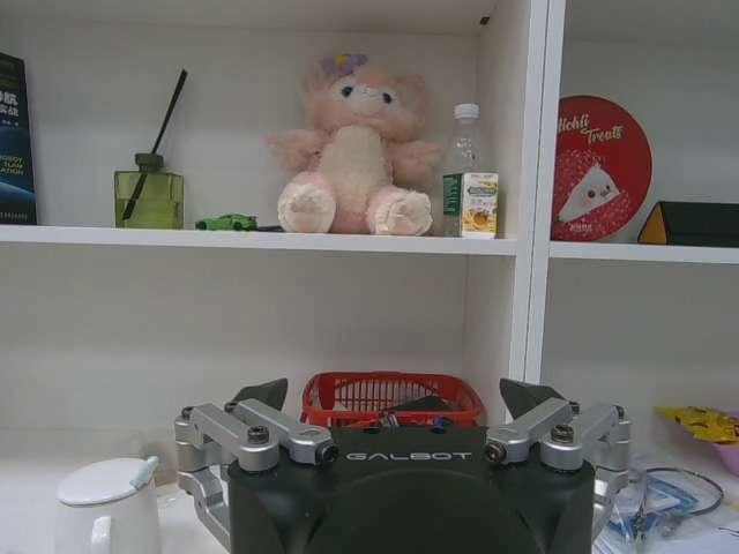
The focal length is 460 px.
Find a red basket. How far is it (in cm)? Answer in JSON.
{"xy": [392, 396], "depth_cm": 76.5}
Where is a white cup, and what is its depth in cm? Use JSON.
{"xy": [103, 504], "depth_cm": 41.7}
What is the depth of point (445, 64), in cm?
72.1
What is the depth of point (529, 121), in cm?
50.5
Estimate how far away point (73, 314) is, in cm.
75.5
